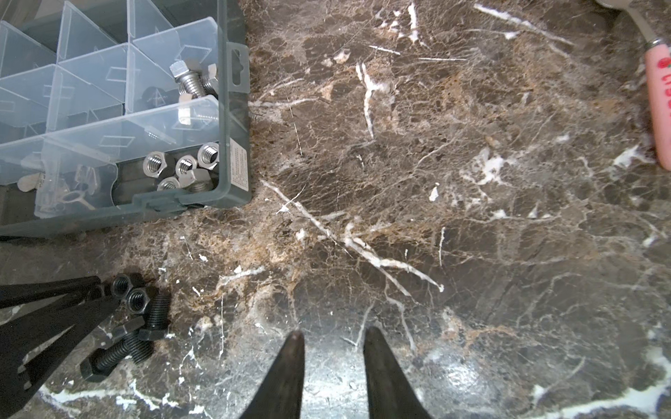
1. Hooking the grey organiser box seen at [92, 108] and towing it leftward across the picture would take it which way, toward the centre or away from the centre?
away from the centre
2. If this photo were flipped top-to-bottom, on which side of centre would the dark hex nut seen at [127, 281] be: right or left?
left
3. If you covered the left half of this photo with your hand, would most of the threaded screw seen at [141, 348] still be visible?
no
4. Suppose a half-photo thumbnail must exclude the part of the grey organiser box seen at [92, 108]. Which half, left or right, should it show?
right
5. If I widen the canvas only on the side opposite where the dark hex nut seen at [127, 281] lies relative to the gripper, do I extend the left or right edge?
right
